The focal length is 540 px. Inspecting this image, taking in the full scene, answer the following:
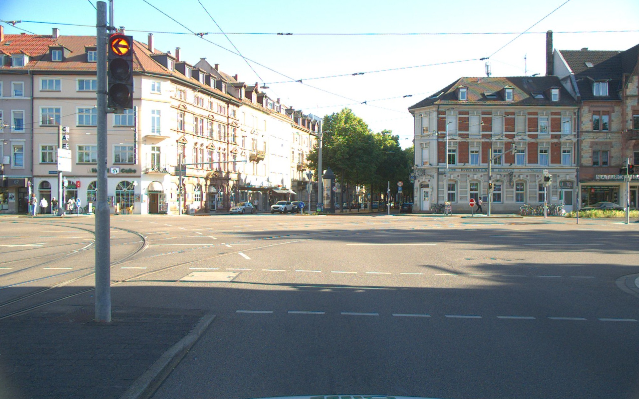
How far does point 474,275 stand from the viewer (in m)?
10.6

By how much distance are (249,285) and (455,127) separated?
52346 mm

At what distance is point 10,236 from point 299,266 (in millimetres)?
13358

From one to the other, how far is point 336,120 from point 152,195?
79.3 feet

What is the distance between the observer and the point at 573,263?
1273cm

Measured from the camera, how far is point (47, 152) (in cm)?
5713

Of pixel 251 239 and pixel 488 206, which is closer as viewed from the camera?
pixel 251 239

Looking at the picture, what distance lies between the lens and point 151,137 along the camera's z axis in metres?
57.4

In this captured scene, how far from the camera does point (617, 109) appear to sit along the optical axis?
58.3 metres

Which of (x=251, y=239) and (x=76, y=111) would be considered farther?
(x=76, y=111)

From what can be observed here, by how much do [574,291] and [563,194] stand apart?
177 ft

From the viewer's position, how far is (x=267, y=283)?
9047 mm

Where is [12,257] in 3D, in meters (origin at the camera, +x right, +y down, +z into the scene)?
(-7.45, 1.38, 12.83)

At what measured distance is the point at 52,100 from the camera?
5702cm

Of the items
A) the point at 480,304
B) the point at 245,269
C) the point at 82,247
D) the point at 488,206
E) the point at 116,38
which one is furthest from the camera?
the point at 488,206

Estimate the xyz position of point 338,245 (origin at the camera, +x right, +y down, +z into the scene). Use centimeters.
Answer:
(42, 142, 1631)

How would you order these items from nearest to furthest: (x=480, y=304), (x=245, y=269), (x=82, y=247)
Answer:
(x=480, y=304) → (x=245, y=269) → (x=82, y=247)

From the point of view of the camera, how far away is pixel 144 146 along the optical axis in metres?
57.1

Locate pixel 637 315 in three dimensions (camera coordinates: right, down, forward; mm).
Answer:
(4237, 1536, 7285)

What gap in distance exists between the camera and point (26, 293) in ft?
26.1

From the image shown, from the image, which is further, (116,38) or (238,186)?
(238,186)

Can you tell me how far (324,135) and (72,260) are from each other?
57.8 metres

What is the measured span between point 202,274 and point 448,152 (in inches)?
2009
